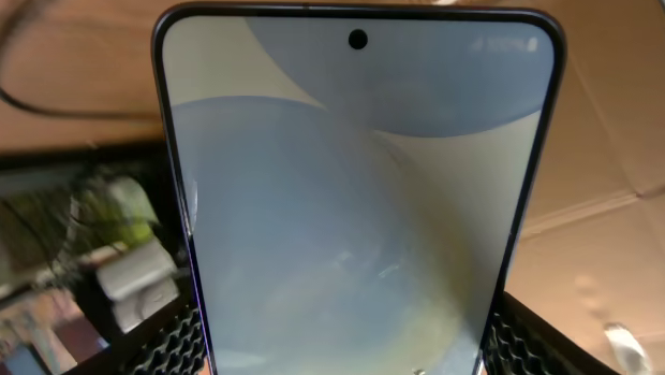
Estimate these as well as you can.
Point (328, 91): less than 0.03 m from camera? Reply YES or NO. NO
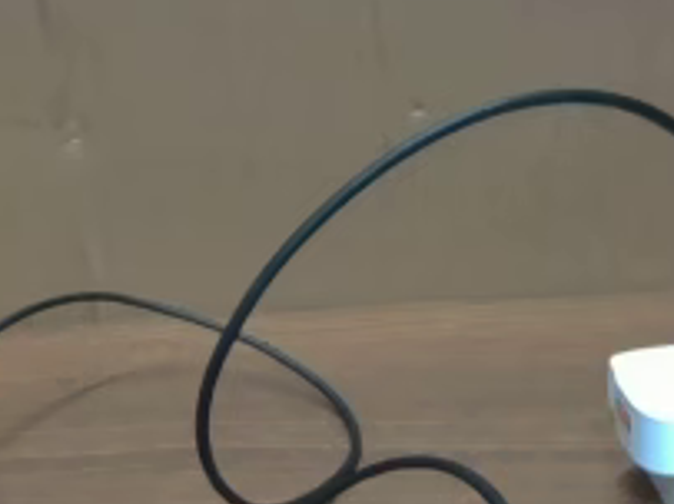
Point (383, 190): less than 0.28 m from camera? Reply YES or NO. NO
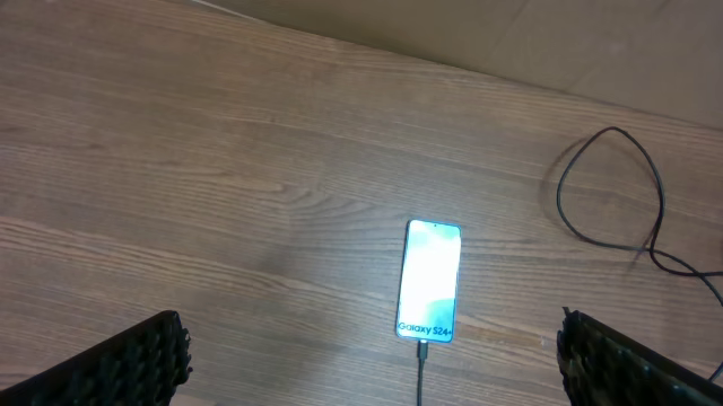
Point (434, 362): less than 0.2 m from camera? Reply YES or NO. NO
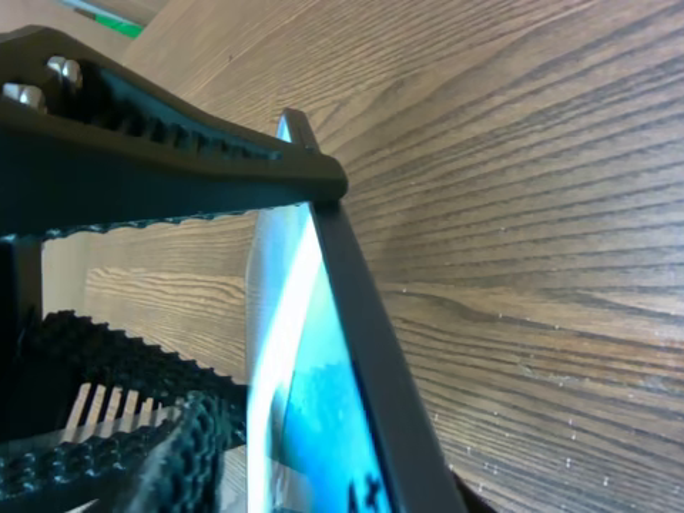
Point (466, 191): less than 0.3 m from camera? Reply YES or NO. YES
